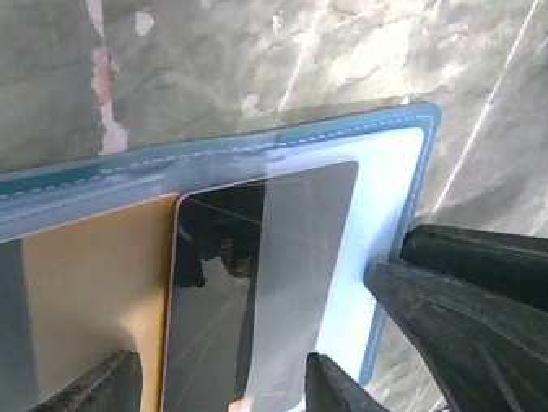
If a push sent the black credit card at [247, 302] sliding away from the orange-tan credit card at [52, 326], which direction would it head from the camera's viewpoint, right or left?
right
Suppose someone nudged the orange-tan credit card at [52, 326] closer to the gripper. In the camera's view, would it shift left or right?
right
